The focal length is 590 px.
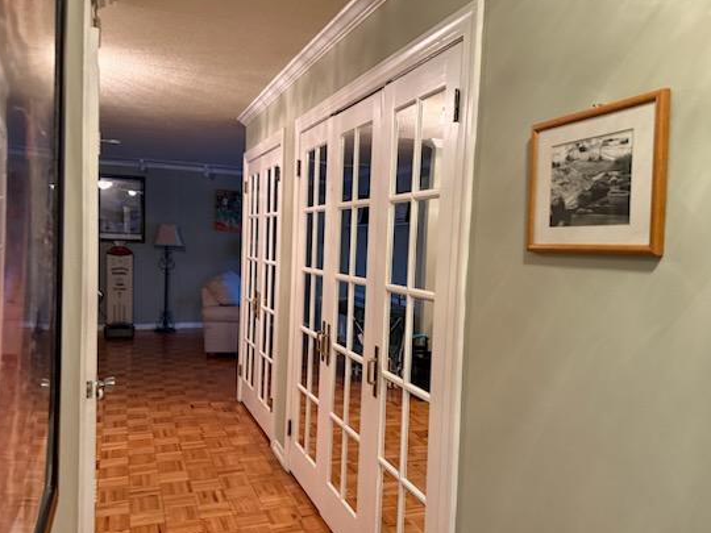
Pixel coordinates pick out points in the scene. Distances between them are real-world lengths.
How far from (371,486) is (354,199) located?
3.83 ft

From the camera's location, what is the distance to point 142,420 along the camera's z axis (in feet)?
14.1

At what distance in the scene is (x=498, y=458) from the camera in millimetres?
1529

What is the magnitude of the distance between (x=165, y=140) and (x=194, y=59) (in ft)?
10.1

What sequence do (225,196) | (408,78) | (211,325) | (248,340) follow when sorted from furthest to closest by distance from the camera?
(225,196)
(211,325)
(248,340)
(408,78)

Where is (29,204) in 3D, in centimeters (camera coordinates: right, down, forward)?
(-38, -7, 70)

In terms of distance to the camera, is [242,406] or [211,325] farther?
[211,325]

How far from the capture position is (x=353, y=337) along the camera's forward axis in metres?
2.55

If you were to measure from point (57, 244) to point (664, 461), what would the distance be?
1.17 meters

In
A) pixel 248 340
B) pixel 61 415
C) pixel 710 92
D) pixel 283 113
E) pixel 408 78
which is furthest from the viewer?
pixel 248 340

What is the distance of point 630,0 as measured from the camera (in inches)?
46.3

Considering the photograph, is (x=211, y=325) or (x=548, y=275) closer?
(x=548, y=275)

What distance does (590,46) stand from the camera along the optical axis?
127cm

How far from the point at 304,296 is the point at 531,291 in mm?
1946

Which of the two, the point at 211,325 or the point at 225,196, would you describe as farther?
the point at 225,196

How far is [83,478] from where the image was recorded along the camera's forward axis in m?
1.80

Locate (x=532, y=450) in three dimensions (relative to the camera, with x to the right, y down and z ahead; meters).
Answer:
(0.43, 0.45, 1.41)

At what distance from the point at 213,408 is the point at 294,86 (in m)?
2.61

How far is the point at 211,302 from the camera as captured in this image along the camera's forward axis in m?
6.79

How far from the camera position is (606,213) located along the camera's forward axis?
3.96 feet

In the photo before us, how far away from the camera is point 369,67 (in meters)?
2.42

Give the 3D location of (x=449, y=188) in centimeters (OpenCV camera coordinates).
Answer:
(28, -23, 175)

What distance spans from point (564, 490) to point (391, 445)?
0.96 meters
